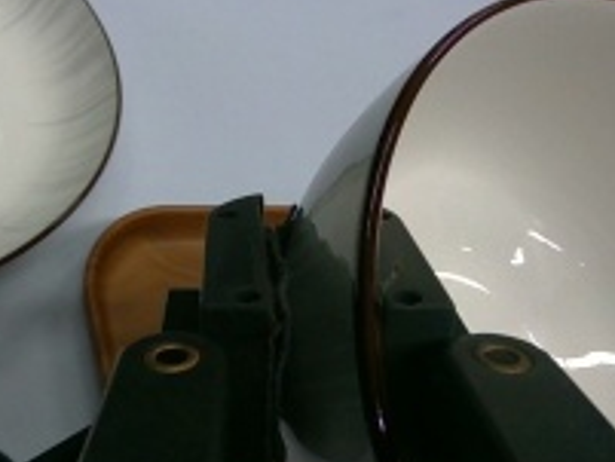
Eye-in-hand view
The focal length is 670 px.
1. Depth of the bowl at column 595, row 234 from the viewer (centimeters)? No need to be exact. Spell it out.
Nineteen centimetres
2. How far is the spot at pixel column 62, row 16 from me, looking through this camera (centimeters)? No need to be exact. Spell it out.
Twenty-three centimetres
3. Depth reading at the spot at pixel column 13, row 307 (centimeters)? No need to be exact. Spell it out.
Nineteen centimetres
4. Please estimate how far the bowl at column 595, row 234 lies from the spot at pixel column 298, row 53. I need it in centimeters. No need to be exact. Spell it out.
Twenty centimetres
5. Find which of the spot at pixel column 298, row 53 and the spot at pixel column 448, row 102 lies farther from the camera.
The spot at pixel column 298, row 53
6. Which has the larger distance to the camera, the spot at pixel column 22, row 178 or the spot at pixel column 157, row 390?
The spot at pixel column 22, row 178
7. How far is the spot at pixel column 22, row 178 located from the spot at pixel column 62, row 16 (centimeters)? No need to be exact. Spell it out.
Seven centimetres
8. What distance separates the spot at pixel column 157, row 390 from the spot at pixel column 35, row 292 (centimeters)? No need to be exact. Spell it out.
Fifteen centimetres
